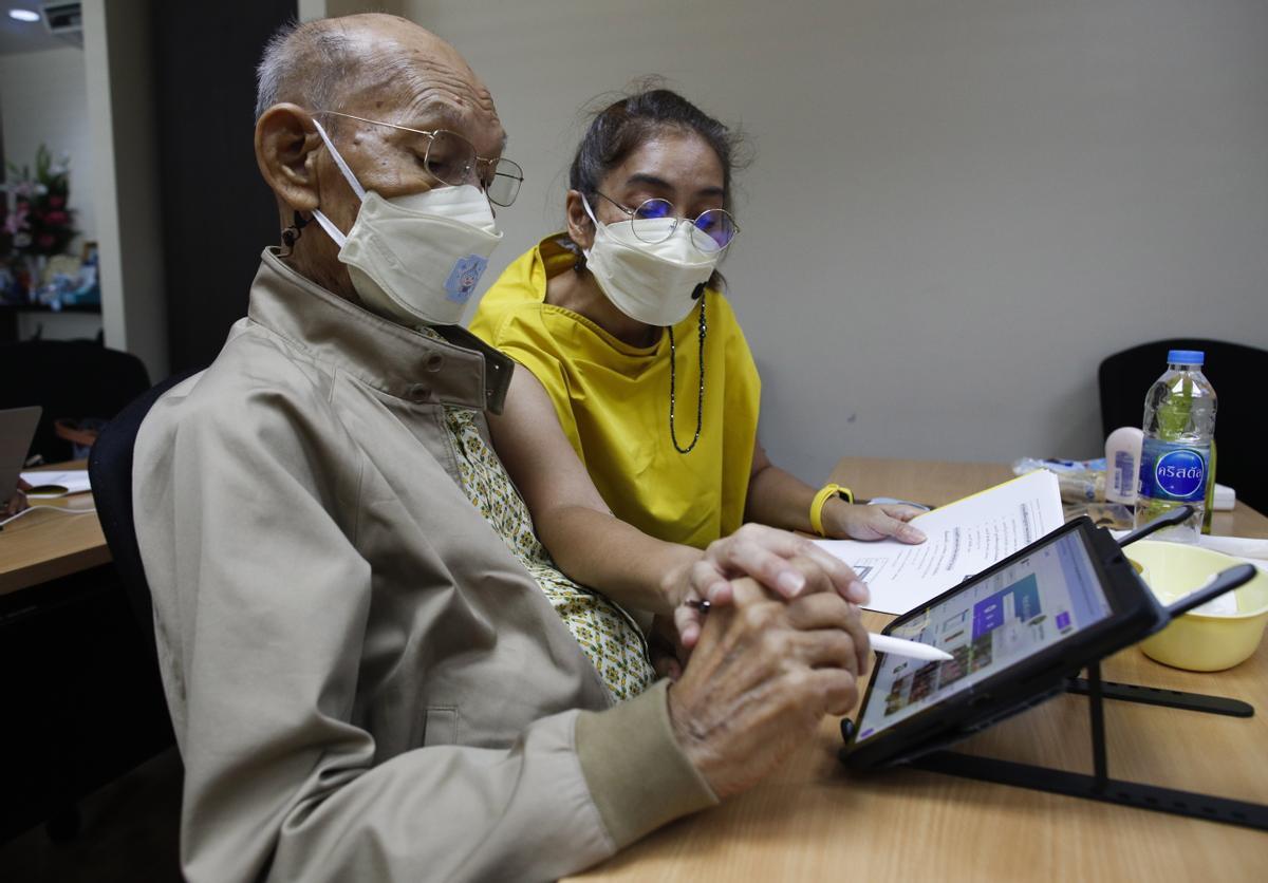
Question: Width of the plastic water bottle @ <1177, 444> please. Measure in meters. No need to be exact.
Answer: It measures about 0.06 m.

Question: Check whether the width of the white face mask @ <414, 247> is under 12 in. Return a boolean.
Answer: True

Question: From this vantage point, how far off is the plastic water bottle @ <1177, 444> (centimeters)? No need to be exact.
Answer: Roughly 85 cm.

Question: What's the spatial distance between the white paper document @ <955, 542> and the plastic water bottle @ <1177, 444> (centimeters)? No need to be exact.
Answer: Close to 22 cm.

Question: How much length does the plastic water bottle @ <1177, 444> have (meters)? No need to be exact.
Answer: About 0.18 m.

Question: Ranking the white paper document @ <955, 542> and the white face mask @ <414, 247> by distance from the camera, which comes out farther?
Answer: The white paper document sits farther back.

